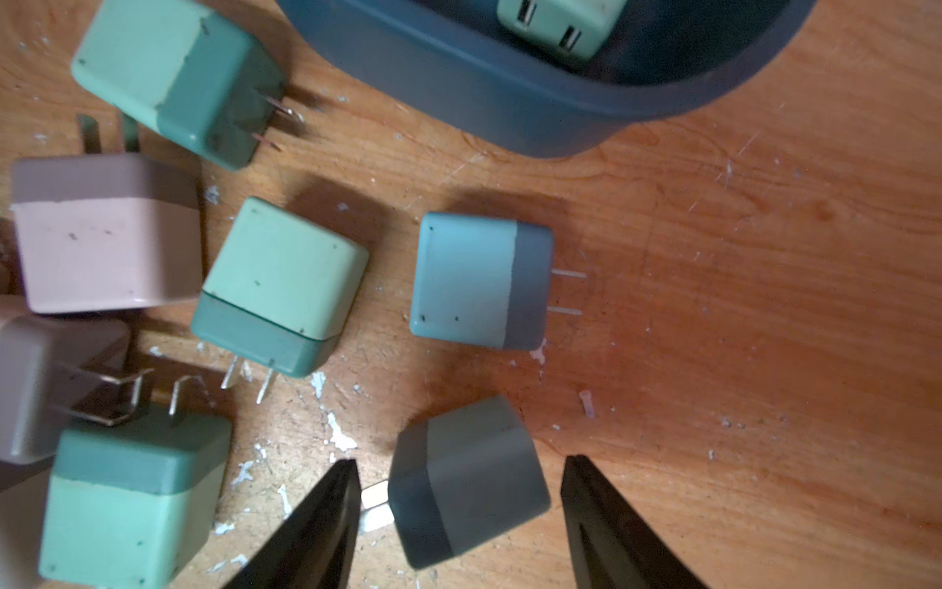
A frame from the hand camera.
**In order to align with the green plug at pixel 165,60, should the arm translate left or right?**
left

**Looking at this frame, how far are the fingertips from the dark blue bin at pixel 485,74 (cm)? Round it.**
10

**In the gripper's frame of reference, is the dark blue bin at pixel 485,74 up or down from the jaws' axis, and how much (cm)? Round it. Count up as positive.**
9

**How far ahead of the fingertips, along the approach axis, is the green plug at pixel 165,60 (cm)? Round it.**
6

